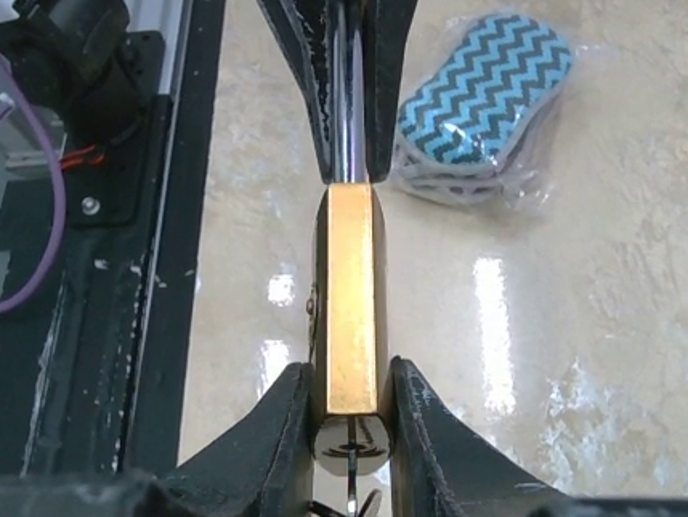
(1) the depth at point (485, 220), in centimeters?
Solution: 46.9cm.
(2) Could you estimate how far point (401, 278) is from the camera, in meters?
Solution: 0.456m.
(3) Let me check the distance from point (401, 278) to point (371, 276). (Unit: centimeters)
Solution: 34.6cm.
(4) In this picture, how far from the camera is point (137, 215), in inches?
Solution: 19.7in.
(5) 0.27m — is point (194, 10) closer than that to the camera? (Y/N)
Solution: N.
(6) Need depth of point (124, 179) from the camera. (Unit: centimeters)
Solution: 51.2cm.
